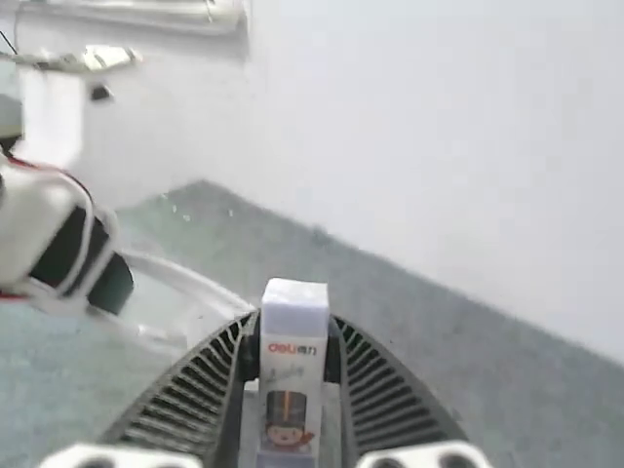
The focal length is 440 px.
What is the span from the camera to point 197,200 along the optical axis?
1.995 feet

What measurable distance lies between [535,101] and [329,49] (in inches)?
9.04

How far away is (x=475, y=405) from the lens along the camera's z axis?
34.6 centimetres

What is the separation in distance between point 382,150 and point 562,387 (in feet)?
0.98

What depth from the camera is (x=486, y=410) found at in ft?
1.12

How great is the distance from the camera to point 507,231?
46.4 centimetres

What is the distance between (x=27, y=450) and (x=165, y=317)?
144mm

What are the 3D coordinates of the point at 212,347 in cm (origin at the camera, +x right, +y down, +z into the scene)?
(-2.7, 2.8, 10.8)

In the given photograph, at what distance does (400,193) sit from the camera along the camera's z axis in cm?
52.3

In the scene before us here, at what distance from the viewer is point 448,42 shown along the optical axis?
0.42 m

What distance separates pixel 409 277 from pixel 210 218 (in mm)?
266

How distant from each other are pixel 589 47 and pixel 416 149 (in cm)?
18.2

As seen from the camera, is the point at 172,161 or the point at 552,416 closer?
the point at 552,416

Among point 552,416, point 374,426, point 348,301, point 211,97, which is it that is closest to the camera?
point 374,426

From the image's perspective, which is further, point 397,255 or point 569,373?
point 397,255

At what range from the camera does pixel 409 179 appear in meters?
0.51

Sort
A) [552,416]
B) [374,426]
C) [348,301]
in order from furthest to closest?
[348,301] > [552,416] > [374,426]

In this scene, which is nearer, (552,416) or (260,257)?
(552,416)

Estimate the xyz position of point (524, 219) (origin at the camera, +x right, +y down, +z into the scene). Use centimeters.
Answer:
(20.7, -1.5, 44.9)

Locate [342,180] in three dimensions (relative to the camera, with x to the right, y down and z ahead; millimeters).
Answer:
(28, -69, 565)

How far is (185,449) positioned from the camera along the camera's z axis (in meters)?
0.08

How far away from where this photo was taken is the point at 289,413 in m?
0.12

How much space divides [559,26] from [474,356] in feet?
0.94
